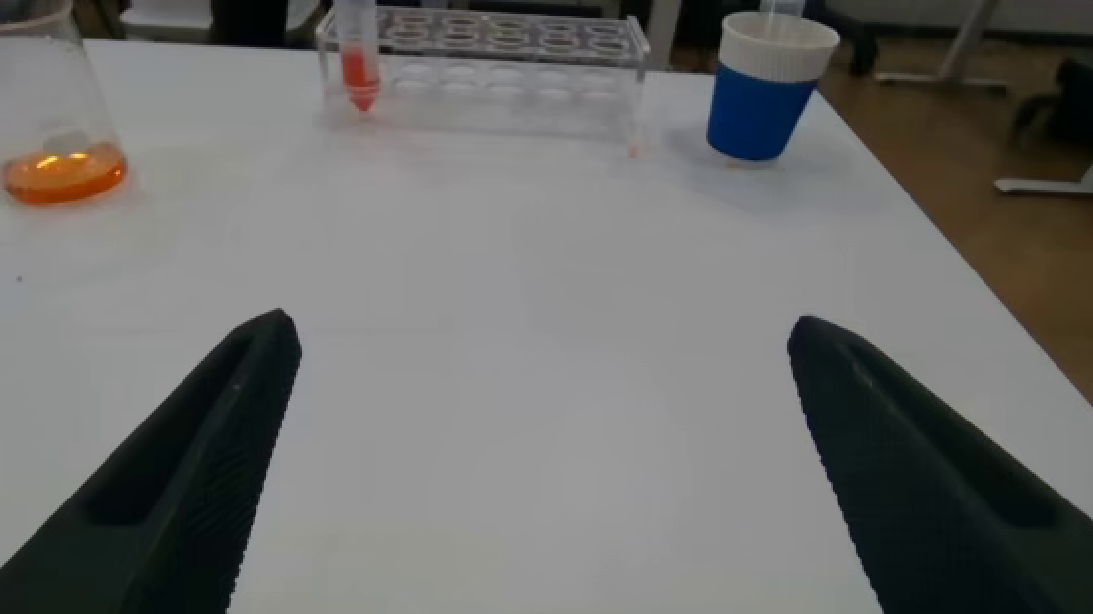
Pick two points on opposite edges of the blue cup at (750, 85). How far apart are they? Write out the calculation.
Actual size ≈ 6.4 cm
Opposite edges: (717, 80), (810, 94)
Size in the image = sqrt((810 - 717)^2 + (94 - 80)^2) = 94 px
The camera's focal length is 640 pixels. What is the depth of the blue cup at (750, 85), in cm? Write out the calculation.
Depth = focal length * actual size / size in the image = 640 * 6.4 / 94 = 43.6 cm
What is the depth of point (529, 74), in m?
0.530
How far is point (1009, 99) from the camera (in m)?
2.595
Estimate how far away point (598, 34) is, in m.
0.504
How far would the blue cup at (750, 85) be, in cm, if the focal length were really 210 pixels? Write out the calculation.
Depth = focal length * actual size / size in the image = 210 * 6.4 / 94 = 14.3 cm
